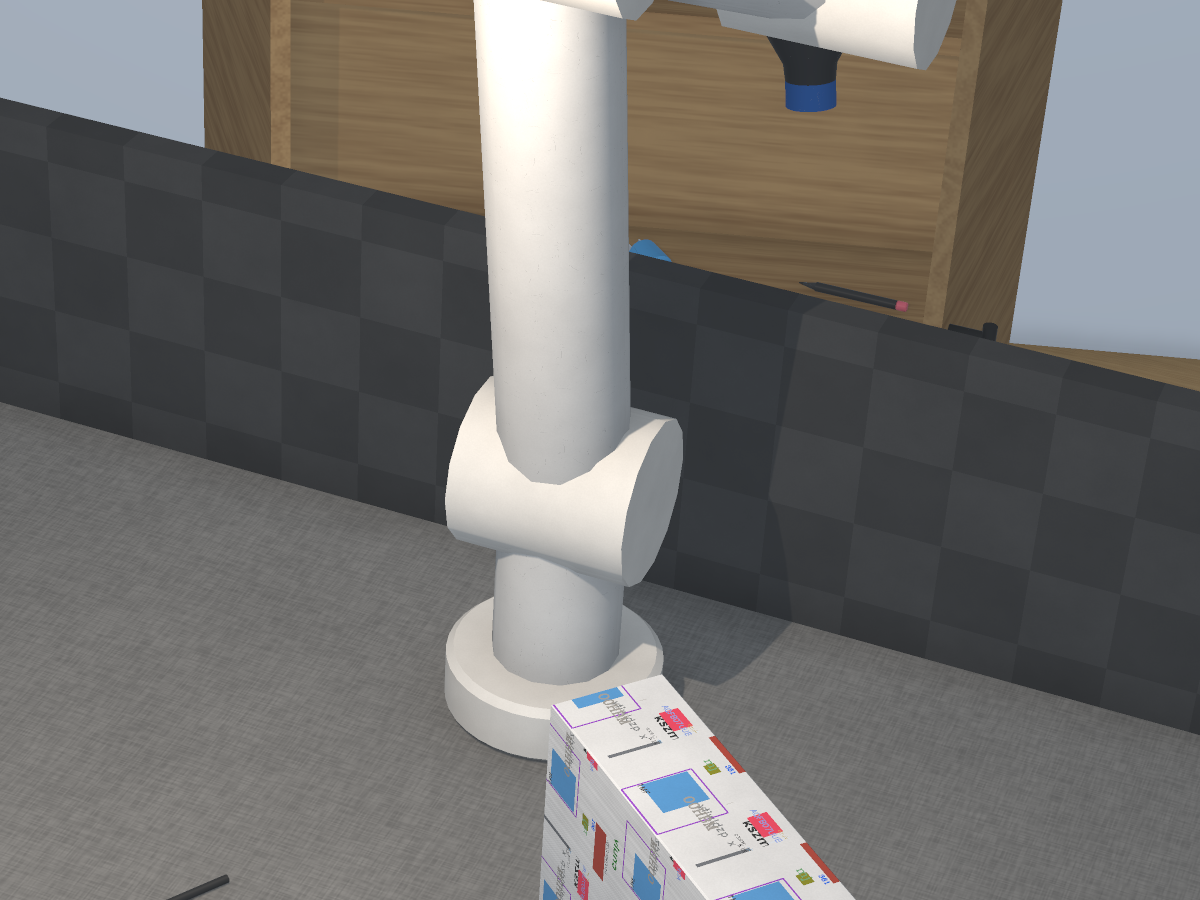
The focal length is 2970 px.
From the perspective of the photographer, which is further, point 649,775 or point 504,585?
point 504,585

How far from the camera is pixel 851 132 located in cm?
261.7

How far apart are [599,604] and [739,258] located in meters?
1.12

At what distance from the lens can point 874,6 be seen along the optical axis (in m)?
1.37

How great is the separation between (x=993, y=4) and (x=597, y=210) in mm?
711

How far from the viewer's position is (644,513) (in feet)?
5.01

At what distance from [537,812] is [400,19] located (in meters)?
1.19

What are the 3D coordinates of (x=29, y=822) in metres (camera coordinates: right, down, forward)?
(-0.291, 0.190, 1.517)

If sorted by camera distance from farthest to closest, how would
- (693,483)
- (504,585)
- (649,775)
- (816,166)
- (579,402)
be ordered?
1. (816,166)
2. (693,483)
3. (504,585)
4. (579,402)
5. (649,775)

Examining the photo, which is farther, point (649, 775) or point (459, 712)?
point (459, 712)

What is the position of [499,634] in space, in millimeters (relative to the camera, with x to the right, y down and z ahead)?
(-54, 98, 1586)

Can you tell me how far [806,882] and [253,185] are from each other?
61.1 centimetres

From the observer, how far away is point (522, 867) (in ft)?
4.95

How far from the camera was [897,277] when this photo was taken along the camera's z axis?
2633 millimetres

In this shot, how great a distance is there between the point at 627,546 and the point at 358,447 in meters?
0.29

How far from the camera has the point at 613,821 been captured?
131.9 cm

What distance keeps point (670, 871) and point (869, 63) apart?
4.648 feet

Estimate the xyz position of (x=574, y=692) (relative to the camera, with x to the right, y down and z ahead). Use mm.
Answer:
(-14, 129, 1576)

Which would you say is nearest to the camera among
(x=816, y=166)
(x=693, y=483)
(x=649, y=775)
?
(x=649, y=775)

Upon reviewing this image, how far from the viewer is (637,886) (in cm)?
131.1

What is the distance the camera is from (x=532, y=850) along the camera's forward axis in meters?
1.52

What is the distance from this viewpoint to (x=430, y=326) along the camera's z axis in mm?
1690

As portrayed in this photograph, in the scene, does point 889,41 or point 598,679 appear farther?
point 598,679
